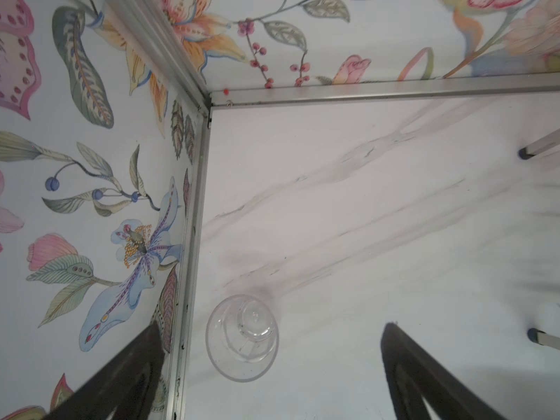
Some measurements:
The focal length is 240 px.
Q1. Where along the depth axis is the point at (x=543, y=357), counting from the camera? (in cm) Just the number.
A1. 30.8

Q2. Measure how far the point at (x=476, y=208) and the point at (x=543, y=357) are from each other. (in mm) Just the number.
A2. 182

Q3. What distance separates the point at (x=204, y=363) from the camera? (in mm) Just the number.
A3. 348

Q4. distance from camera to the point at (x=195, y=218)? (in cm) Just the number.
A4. 43.0

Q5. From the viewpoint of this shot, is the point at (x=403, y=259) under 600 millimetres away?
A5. Yes.

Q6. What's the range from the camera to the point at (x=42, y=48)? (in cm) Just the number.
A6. 19.4

